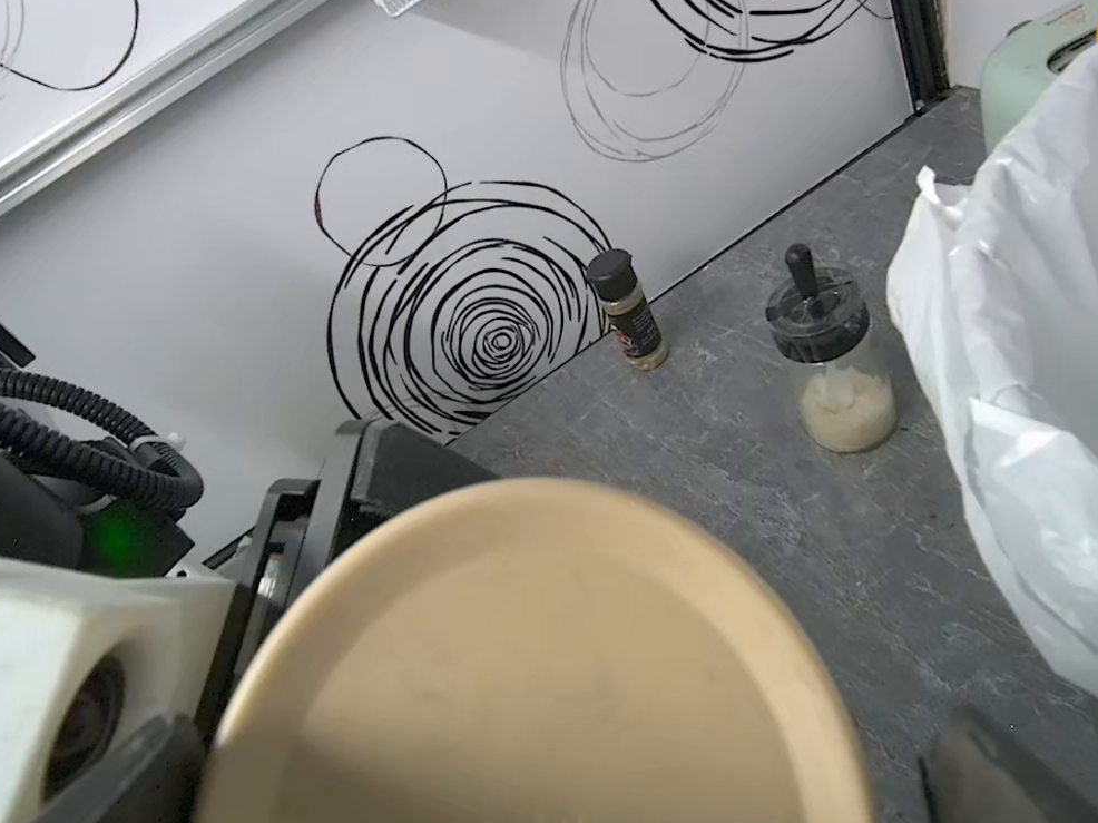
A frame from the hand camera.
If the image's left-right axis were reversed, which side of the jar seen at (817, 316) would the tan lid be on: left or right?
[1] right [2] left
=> 1
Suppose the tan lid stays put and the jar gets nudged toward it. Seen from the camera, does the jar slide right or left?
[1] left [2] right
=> 1
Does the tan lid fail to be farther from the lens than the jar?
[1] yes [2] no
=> 1
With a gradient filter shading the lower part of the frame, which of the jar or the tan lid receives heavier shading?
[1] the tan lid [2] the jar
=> 1
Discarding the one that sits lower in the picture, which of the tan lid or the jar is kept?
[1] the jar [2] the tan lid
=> 1
